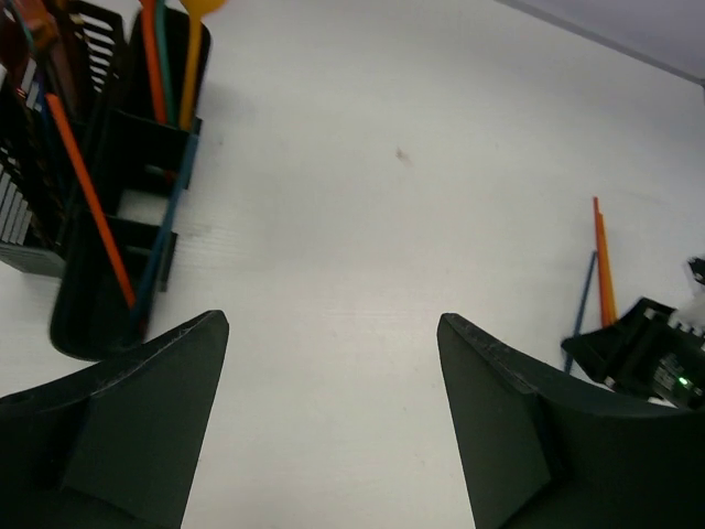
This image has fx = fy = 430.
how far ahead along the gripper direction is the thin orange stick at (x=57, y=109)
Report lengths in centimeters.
10.8cm more.

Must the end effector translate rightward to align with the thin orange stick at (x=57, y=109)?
No

